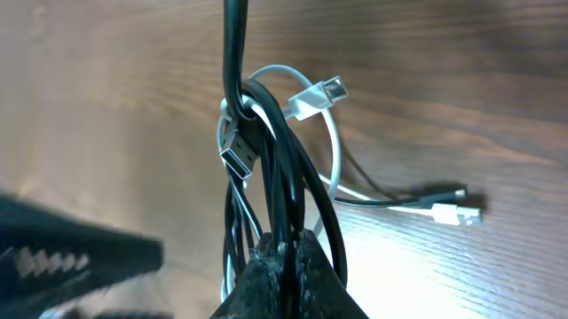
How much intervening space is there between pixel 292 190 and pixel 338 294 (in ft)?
0.143

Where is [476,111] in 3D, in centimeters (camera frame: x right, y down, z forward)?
(12.5, -3.0, 18.3)

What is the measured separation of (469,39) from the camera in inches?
7.31

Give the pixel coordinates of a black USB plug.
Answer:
(238, 154)

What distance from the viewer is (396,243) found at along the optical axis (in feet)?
0.688

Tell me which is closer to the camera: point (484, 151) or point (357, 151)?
point (484, 151)

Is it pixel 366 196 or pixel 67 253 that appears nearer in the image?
pixel 67 253

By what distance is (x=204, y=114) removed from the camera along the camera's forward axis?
335 mm

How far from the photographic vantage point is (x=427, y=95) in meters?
0.199

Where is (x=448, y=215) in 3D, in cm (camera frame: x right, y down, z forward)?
(11.1, 3.8, 19.1)

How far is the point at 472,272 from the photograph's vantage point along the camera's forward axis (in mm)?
182

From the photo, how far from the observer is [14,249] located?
9.6 centimetres

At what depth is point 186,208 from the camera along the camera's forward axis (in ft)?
1.149

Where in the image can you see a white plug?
(319, 92)

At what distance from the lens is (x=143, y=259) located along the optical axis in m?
0.114

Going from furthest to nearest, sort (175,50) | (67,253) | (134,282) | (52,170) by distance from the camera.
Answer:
(52,170), (134,282), (175,50), (67,253)

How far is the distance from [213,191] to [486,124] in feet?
0.844

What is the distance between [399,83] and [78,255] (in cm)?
21.3

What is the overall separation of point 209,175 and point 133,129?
18.1 cm
